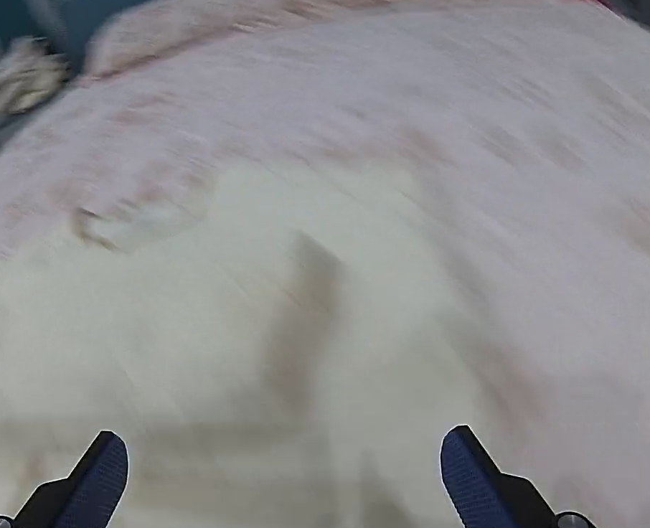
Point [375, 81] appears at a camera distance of 61.0 cm.
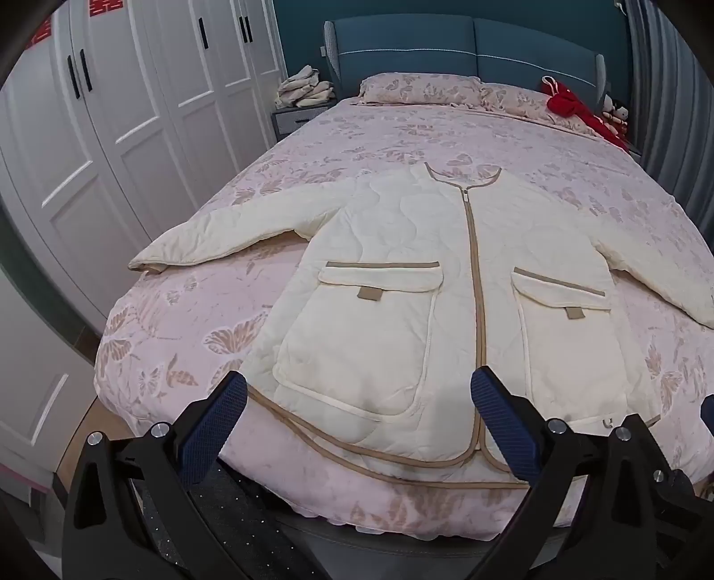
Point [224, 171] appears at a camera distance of 135.5 cm.
